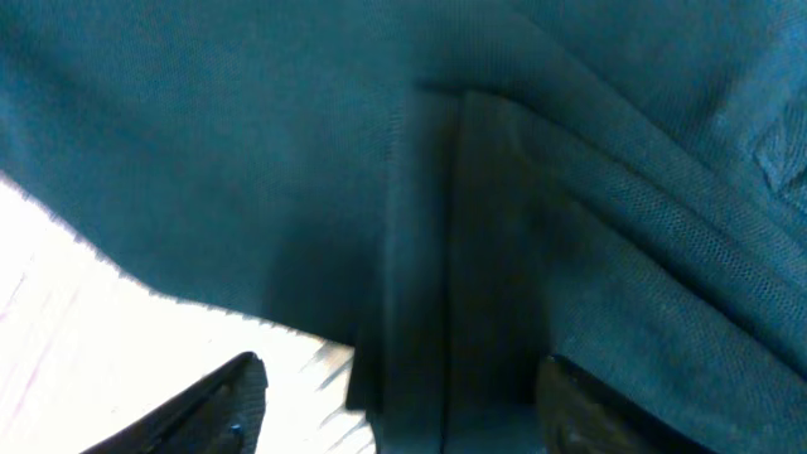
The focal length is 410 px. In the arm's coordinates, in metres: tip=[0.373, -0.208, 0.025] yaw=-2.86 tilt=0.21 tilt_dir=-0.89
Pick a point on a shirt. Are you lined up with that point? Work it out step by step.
Shirt: pixel (189, 150)
Spot straight below the gripper: (403, 344)
Gap right in the image ≈ -0.062 m
Gap up in the image ≈ 0.050 m
Image right, in the arm's axes = (cos(yaw), sin(yaw)) = (cos(-2.86), sin(-2.86)) = (-0.961, -0.278)
Image up, in the arm's axes = (-sin(yaw), cos(yaw)) = (0.278, -0.961)
Move = gap right × image right + gap up × image up = -0.062 × (-0.961, -0.278) + 0.050 × (0.278, -0.961) = (0.073, -0.031) m
Goal = tip + move = (0.373, -0.208) + (0.073, -0.031) = (0.446, -0.239) m
Length of the move = √(0.073² + (-0.031)²) = 0.079 m
Lined up (within 0.02 m)? 0.079 ≥ 0.02, so no
